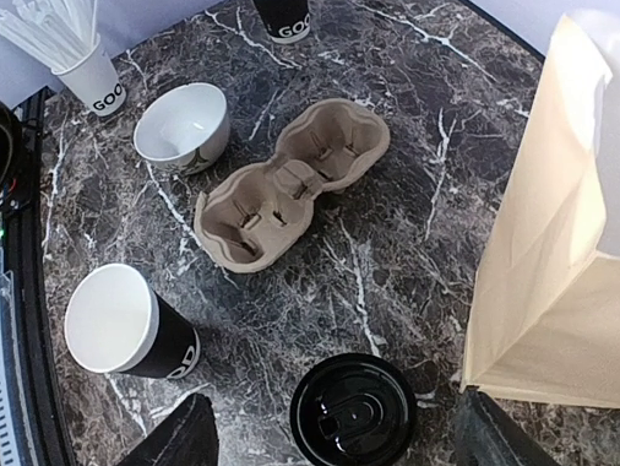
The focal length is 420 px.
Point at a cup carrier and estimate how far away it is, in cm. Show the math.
Pixel: (292, 184)
Endpoints: (207, 252), (378, 115)
Size in the image = √((378 − 207)² + (252 − 115)²) = 219 px
Real size ≈ 21.6 cm
Depth = focal length × real size / size in the image = 420 × 21.6 / 219 = 41.4 cm
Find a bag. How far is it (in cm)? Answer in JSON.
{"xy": [592, 313], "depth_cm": 11.8}
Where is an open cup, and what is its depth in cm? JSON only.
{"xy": [126, 325], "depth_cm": 27.4}
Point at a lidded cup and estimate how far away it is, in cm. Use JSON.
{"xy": [353, 413], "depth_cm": 26.5}
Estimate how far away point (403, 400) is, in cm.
25.9
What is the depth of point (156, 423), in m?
0.33
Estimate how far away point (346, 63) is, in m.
0.54
